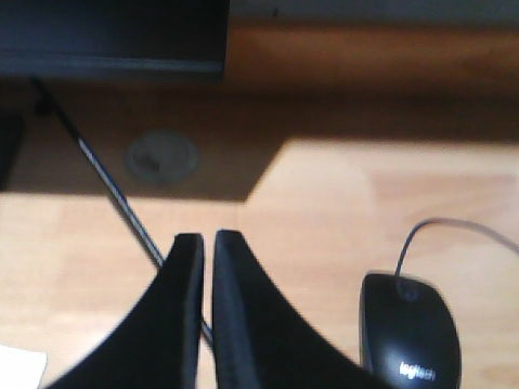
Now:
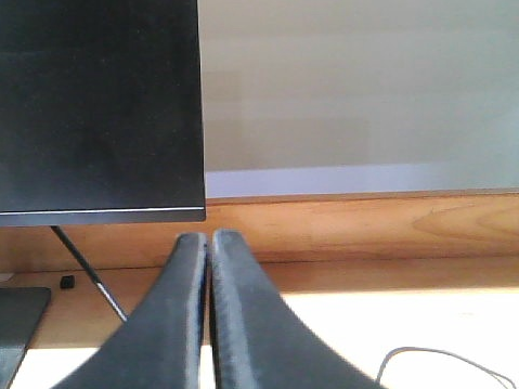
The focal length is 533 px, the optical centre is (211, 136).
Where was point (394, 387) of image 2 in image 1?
[420, 265]
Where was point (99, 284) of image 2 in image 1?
[80, 140]
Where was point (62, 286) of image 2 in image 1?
[36, 112]
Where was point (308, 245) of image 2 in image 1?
[333, 81]
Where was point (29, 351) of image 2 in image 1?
[1, 194]
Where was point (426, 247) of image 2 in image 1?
[471, 90]
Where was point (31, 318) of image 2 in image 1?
[1, 155]
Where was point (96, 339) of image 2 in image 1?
[80, 185]
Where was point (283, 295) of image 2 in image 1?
[298, 141]
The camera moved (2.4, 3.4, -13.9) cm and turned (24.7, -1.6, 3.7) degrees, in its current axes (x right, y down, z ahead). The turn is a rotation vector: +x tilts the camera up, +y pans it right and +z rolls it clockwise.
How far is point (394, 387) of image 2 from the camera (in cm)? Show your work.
Match in image 1: (420, 265)
Lens distortion: small
Corrected for the turn = (420, 265) rotated by (-24.7, 1.6, -3.7) degrees = (507, 541)
Disparity in y = 541 - 387 = 154 px
Pixels from centre = 541 - 136 = 405 px
Depth = (focal length × move down - pixels from centre × move ahead) / disparity = (533 × 3.4 - 405 × (-13.9)) / 154 = (1812.2 - (-5629.5)) / 154 = 7441.7 / 154 = 48.3 cm
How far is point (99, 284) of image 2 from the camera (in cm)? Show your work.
Match in image 1: (80, 140)
Lens distortion: small
Corrected for the turn = (80, 140) rotated by (-24.7, 1.6, -3.7) degrees = (91, 394)
Disparity in y = 394 - 284 = 110 px
Pixels from centre = 394 - 136 = 258 px
Depth = (focal length × move down - pixels from centre × move ahead) / disparity = (533 × 3.4 - 258 × (-13.9)) / 110 = (1812.2 - (-3586.2)) / 110 = 5398.4 / 110 = 49.1 cm
